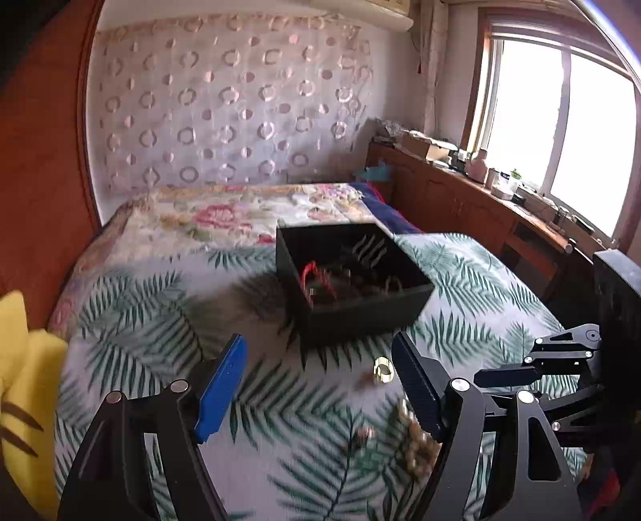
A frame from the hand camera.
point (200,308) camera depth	0.23 m
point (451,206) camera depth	1.39 m
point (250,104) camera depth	1.51 m
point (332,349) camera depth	0.22 m
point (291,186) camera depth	1.33 m
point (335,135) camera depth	1.88 m
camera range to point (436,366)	0.08 m
